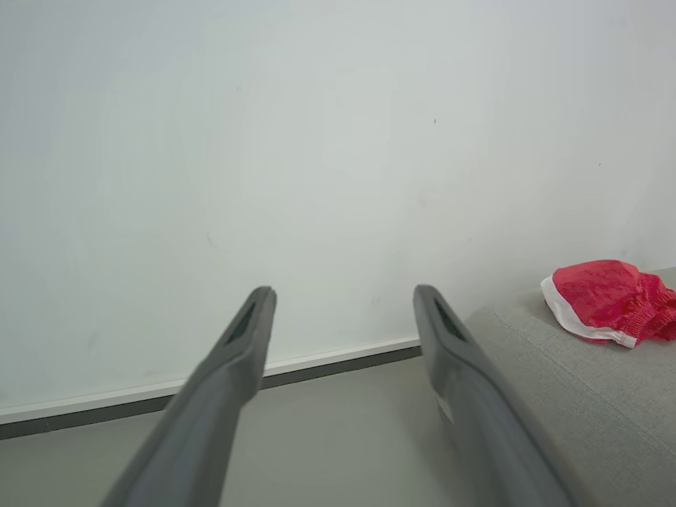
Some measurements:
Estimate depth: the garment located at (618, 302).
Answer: 461 mm
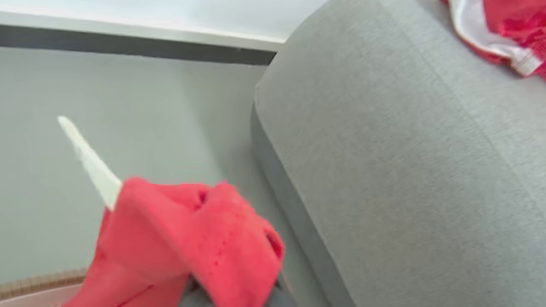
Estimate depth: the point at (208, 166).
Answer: 601 mm
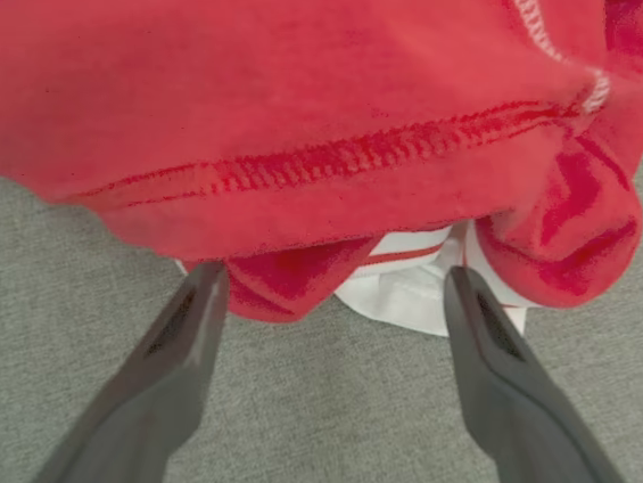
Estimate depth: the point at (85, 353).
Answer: 157 mm
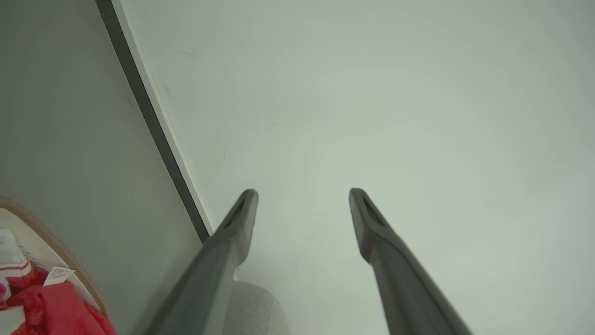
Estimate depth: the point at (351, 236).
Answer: 812 mm
